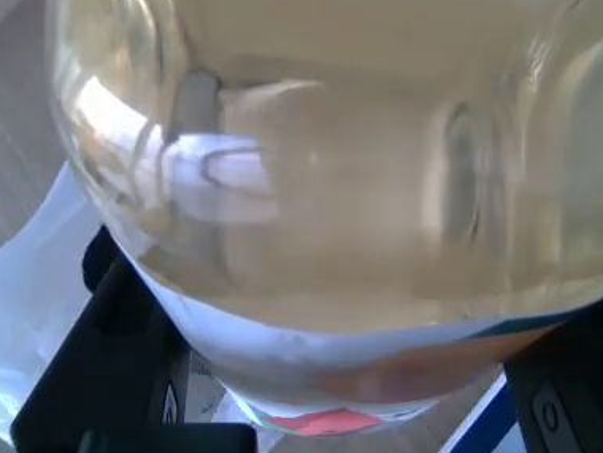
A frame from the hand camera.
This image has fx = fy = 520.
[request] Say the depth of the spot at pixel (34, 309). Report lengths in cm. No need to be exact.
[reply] About 29cm
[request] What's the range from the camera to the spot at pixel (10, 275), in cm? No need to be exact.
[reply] About 30cm
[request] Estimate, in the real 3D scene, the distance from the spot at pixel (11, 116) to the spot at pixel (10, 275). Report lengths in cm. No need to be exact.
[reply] About 23cm
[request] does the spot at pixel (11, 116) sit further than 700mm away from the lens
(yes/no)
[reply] No
